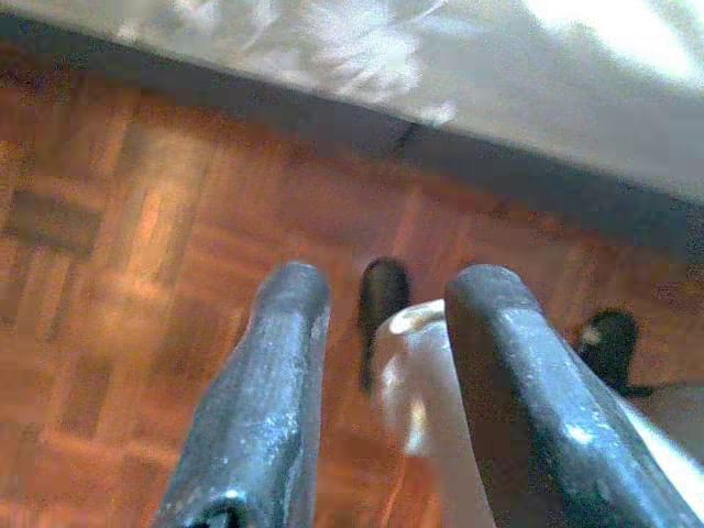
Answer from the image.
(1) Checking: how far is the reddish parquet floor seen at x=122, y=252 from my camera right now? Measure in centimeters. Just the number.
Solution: 64.9
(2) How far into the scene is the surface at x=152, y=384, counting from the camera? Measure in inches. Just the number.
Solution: 26.0
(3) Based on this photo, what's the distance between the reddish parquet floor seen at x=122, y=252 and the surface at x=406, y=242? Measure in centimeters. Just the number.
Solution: 42.4
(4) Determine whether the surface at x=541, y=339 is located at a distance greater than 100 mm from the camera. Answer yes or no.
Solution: no
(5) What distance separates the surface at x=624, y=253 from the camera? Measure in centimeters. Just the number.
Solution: 66.1
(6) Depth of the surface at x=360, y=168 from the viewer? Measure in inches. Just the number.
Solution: 25.4
